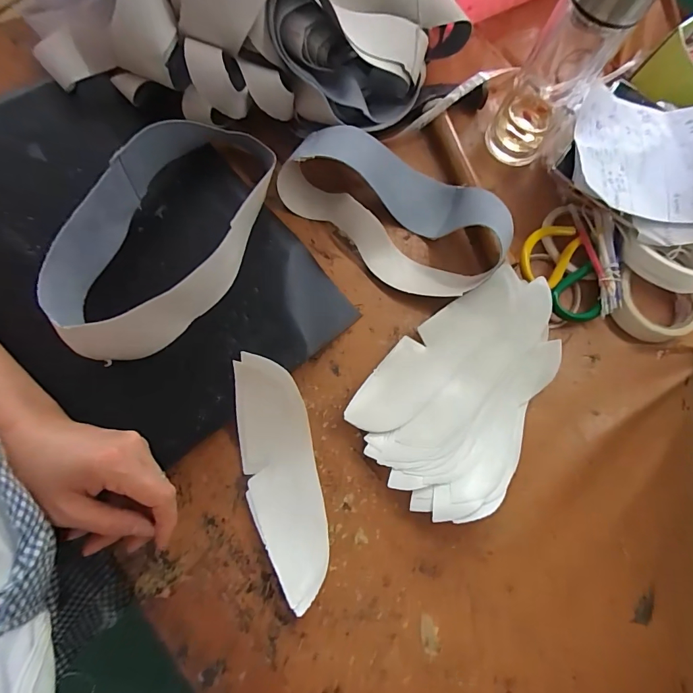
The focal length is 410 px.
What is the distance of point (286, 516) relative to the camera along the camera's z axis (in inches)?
14.02

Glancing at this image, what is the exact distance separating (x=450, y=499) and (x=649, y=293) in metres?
0.340

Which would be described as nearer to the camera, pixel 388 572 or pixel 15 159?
pixel 388 572

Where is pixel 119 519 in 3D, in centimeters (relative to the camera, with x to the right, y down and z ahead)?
(-16.2, 12.4, 29.3)

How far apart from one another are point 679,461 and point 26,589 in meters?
0.559

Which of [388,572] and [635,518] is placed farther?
[635,518]

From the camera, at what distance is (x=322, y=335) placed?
403 millimetres

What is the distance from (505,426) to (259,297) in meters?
0.270

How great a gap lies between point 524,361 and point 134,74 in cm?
48.1

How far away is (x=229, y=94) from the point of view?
0.395 meters

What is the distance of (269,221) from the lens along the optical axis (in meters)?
0.421

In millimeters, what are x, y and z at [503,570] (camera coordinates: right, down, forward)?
(142, 202, 370)

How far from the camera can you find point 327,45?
16.68 inches

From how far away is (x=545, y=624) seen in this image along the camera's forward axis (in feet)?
1.189

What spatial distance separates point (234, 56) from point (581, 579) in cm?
59.0

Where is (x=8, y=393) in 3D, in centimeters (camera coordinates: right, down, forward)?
(-24.9, 3.5, 30.2)

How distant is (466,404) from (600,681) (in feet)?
0.852

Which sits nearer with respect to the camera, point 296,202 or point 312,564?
point 312,564

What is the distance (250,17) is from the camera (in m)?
0.362

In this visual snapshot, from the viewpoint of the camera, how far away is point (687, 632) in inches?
14.59

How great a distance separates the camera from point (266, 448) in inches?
14.43
